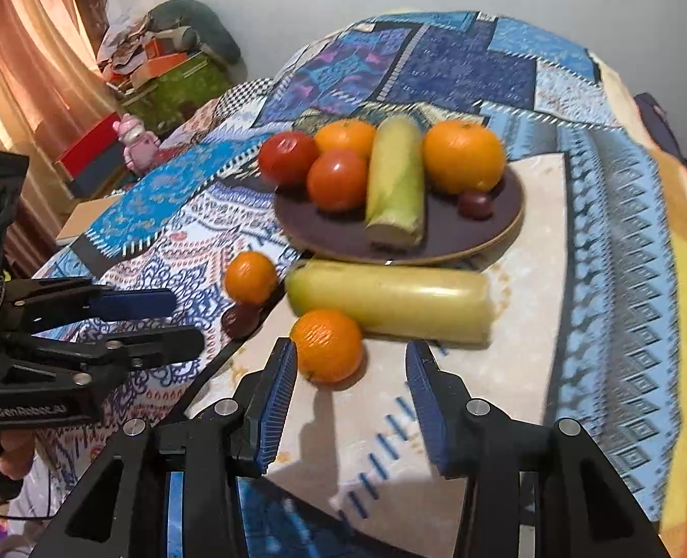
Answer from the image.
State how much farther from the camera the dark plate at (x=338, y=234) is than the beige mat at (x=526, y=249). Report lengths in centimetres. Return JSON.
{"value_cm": 3.5}
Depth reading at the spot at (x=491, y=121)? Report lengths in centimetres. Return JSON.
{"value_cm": 30.2}
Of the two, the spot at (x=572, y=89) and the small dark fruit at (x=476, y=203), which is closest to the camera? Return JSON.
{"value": "small dark fruit at (x=476, y=203)"}
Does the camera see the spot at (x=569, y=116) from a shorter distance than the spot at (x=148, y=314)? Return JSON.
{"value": false}
